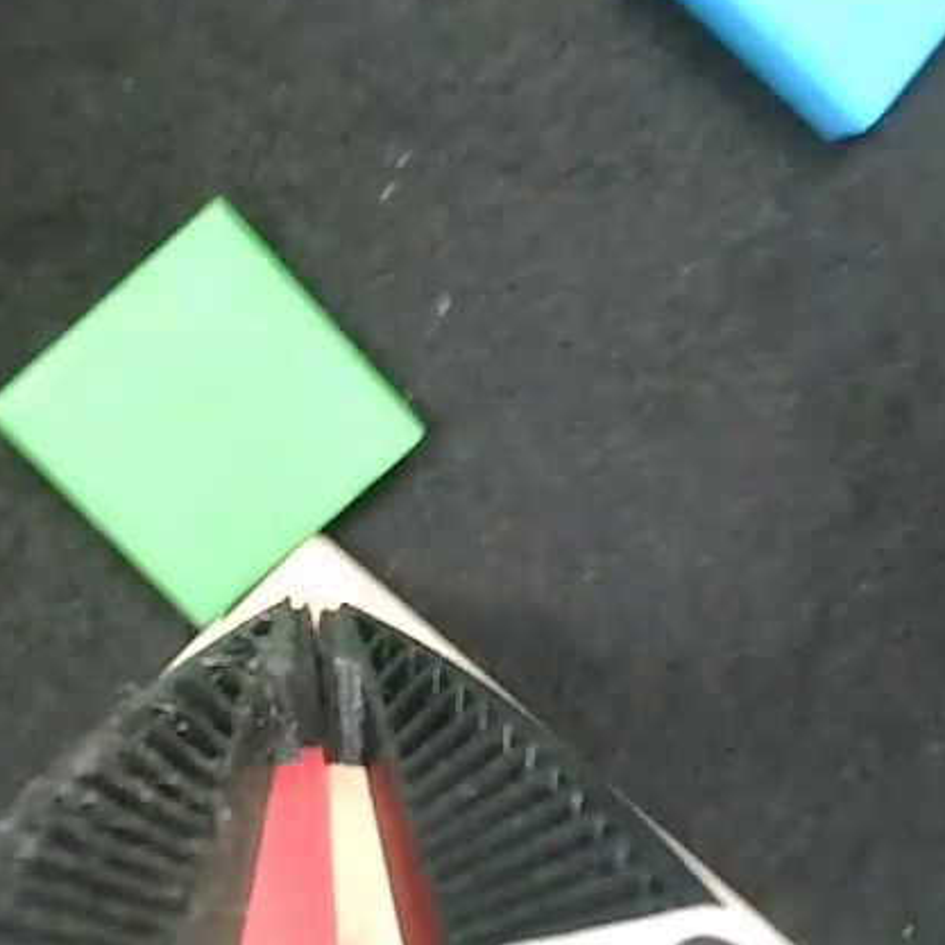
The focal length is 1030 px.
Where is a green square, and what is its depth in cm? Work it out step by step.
Location: (209, 420)
Opposite edges: (90, 520), (325, 313)
Size in pixels = √((325 - 90)² + (520 - 313)²) = 313 px
True size ≈ 3.8 cm
Depth = focal length × true size / size in pixels = 1030 × 3.8 / 313 = 12.5 cm
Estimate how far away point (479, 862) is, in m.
0.09
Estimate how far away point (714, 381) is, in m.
0.14
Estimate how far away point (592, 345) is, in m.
0.13
